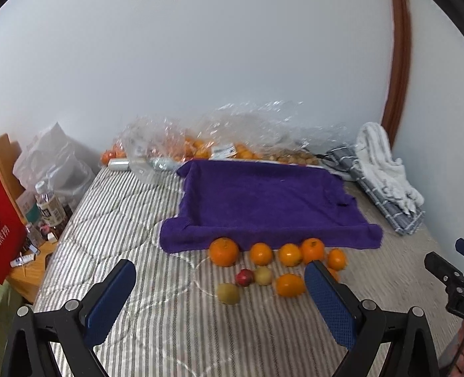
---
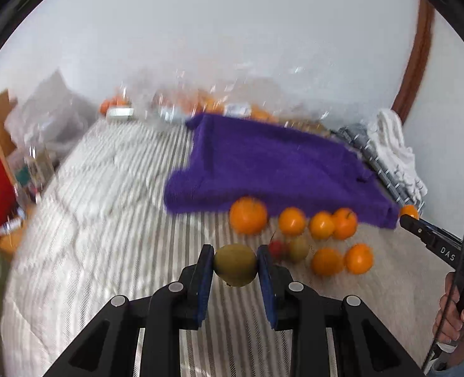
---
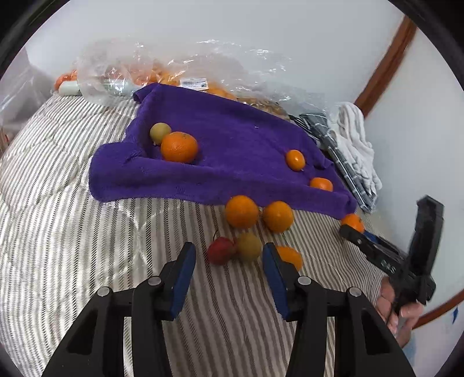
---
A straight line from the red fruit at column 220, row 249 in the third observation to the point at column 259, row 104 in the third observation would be 36.8 cm long.
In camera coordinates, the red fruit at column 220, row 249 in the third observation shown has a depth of 13.5 cm.
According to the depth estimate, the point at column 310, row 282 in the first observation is 10.1 cm from the camera.
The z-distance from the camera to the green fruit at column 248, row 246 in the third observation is 14.5 cm.
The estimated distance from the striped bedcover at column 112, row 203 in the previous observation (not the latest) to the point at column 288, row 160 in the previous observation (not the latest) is 28.6 cm.
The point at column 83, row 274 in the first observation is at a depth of 21.7 cm.
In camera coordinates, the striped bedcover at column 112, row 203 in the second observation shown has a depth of 19.7 cm.
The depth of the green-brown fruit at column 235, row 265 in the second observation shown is 10.1 cm.
